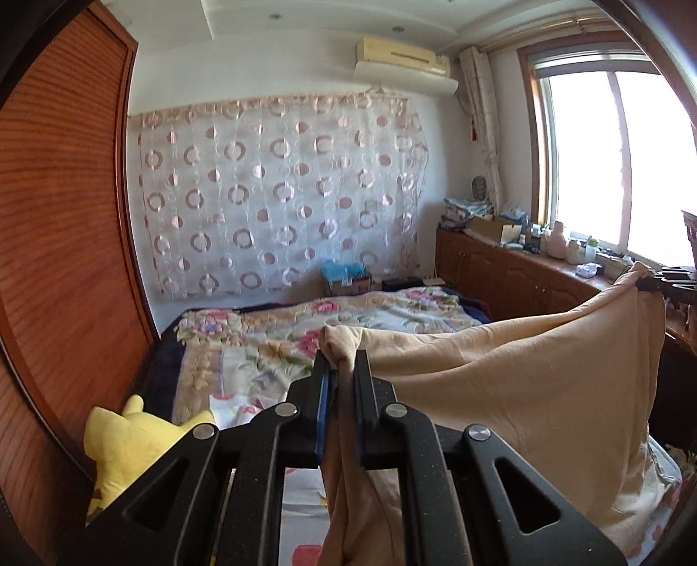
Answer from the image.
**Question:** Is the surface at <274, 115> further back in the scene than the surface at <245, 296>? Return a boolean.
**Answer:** false

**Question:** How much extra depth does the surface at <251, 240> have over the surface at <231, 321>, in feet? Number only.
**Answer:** 2.1

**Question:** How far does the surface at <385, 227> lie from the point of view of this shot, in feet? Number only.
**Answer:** 6.6

